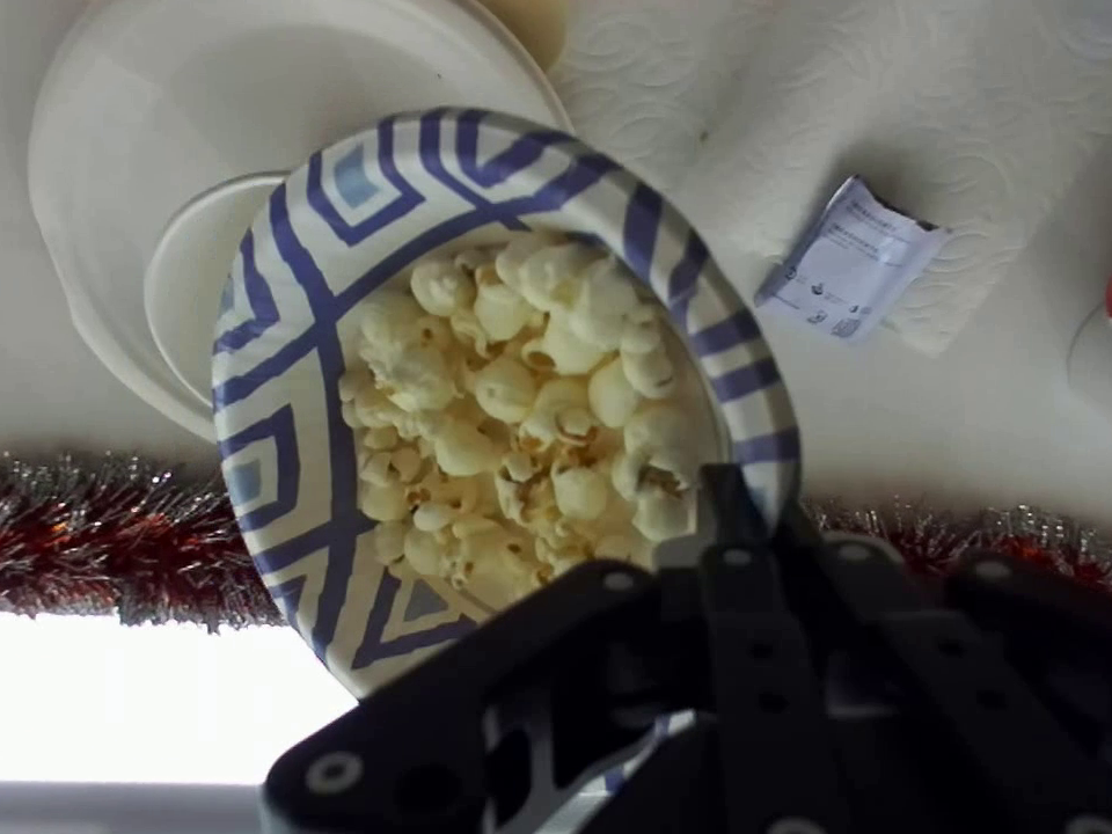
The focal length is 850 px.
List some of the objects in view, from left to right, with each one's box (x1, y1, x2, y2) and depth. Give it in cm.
1. white plate: [29, 0, 566, 438]; 33.4 cm
2. white plate: [144, 173, 287, 403]; 27.0 cm
3. popcorn: [338, 235, 698, 598]; 20.0 cm
4. white paper packet: [755, 177, 952, 343]; 38.7 cm

